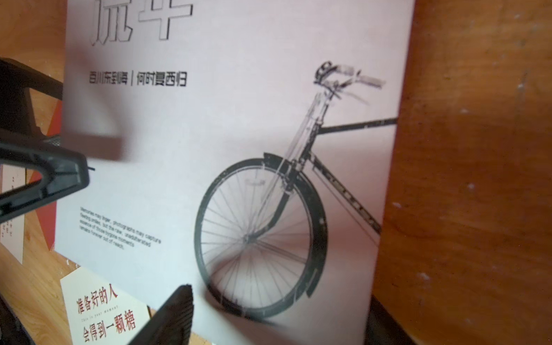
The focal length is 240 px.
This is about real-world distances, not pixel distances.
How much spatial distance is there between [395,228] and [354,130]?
4.8 cm

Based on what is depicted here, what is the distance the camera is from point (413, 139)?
0.311 ft

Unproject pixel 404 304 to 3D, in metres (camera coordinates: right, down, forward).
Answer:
(0.053, 0.050, 0.099)

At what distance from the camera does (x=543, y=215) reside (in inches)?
3.09

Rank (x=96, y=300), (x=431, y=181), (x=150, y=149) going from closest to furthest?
(x=431, y=181) < (x=150, y=149) < (x=96, y=300)

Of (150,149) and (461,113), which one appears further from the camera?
(150,149)

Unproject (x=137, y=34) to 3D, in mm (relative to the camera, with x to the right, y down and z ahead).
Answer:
(-70, -65, 116)

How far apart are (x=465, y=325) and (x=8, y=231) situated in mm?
519

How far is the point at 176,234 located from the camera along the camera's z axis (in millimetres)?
107

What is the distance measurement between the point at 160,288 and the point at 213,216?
0.05 m

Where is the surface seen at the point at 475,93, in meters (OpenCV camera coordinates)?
(0.072, -0.026, 0.085)

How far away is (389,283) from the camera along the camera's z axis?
0.10 metres

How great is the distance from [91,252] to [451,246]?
18.0 centimetres

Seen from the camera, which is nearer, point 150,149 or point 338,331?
point 338,331

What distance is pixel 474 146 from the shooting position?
8.6 centimetres

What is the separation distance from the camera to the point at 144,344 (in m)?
0.07

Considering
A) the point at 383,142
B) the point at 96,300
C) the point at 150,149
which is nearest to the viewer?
the point at 383,142

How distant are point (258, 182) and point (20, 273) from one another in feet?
1.39

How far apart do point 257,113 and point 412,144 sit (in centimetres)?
6.3

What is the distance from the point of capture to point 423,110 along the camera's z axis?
3.65 inches

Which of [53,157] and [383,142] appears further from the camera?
[53,157]

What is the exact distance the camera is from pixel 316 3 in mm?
78

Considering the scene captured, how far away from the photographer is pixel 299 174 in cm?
8.4
